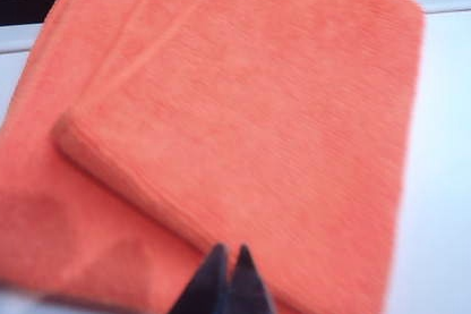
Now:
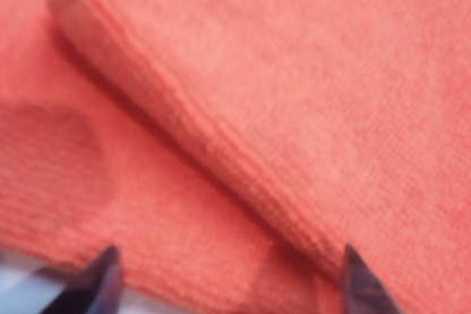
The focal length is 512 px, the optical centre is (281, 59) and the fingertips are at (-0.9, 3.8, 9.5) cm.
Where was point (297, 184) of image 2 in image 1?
[218, 225]
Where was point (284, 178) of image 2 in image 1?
[209, 222]
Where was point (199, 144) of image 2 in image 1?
[152, 209]
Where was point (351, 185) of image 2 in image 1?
[257, 219]
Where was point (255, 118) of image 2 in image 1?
[188, 185]
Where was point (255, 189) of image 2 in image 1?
[190, 232]
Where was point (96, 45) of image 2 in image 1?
[83, 156]
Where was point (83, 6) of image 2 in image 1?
[72, 135]
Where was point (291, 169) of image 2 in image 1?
[214, 216]
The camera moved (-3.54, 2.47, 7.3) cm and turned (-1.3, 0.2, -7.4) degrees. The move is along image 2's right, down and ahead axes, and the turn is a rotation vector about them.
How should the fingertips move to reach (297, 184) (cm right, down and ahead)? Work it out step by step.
In image 1: (218, 225)
Lens distortion: small
Corrected for the turn = (218, 225) rotated by (1.3, -0.2, 7.4) degrees = (197, 203)
Parallax in x = 197 - 297 = -100 px
Pixels from centre = 197 - 281 = -84 px
Depth = (focal length · move right - pixels from centre · move ahead) / parallax = (512 · (-3.54) - (-84) · 7.3) / (-100) = (-1812.48 - (-613.2)) / (-100) = -1199.28 / (-100) = 12.0 cm
Right of the camera = (x - centre x) · depth / focal length = (297 - 281) · 12.0 / 512 = 0.4 cm
Down from the camera = (y - centre y) · depth / focal length = (184 - 59) · 12.0 / 512 = 2.9 cm
Offset = (right, down, depth) - fingertips = (0.4, 2.9, 12.0) - (-0.9, 3.8, 9.5) = (1.3, -0.9, 2.5) cm
If I closed now, would that point be between the fingertips? no
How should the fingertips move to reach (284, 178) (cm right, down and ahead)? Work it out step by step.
In image 1: (209, 222)
Lens distortion: small
Corrected for the turn = (209, 222) rotated by (1.3, -0.2, 7.4) degrees = (188, 199)
Parallax in x = 188 - 284 = -96 px
Pixels from centre = 188 - 281 = -93 px
Depth = (focal length · move right - pixels from centre · move ahead) / parallax = (512 · (-3.54) - (-93) · 7.3) / (-96) = (-1812.48 - (-678.9)) / (-96) = -1133.58 / (-96) = 11.8 cm
Right of the camera = (x - centre x) · depth / focal length = (284 - 281) · 11.8 / 512 = 0.1 cm
Down from the camera = (y - centre y) · depth / focal length = (178 - 59) · 11.8 / 512 = 2.7 cm
Offset = (right, down, depth) - fingertips = (0.1, 2.7, 11.8) - (-0.9, 3.8, 9.5) = (1.0, -1.1, 2.3) cm
If I closed now, would that point be between the fingertips? no
